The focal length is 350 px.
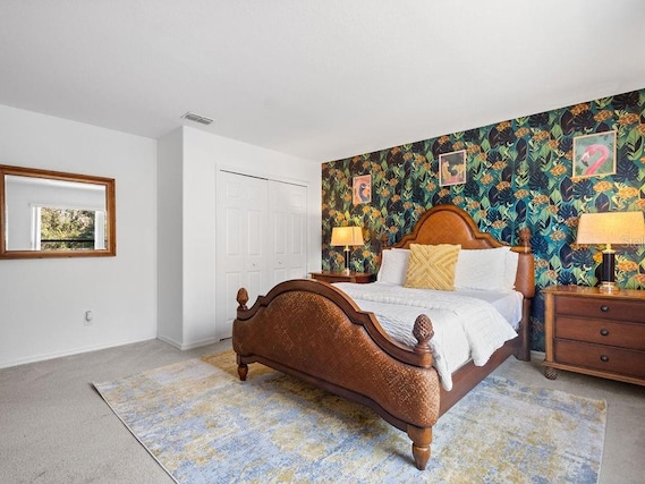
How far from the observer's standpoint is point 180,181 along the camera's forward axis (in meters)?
3.67

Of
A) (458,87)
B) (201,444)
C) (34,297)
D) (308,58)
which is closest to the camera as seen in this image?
(201,444)

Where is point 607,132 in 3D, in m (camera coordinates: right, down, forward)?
(2.41, -0.93, 2.91)

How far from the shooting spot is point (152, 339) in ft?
13.2

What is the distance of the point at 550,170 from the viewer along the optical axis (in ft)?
10.5

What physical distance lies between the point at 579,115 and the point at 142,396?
424 centimetres

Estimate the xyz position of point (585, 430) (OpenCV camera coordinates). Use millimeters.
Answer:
(1524, 1090, 1991)

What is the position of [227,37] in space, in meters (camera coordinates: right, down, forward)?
(-0.57, -1.22, 2.08)

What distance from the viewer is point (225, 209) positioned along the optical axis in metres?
4.04

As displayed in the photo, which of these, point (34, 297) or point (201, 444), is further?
point (34, 297)

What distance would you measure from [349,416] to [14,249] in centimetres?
332

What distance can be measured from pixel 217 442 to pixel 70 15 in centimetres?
247

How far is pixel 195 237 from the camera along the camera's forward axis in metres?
3.74

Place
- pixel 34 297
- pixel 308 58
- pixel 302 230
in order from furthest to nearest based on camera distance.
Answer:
pixel 302 230 > pixel 34 297 > pixel 308 58

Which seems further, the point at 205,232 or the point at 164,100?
the point at 205,232

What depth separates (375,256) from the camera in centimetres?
457

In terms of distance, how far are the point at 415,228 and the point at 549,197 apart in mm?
1343

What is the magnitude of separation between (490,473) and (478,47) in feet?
7.83

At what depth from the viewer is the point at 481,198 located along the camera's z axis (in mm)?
3625

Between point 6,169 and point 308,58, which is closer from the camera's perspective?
point 308,58

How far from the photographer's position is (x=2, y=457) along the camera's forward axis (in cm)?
180

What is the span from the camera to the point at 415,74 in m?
2.52

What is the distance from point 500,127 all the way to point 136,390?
4.02 metres
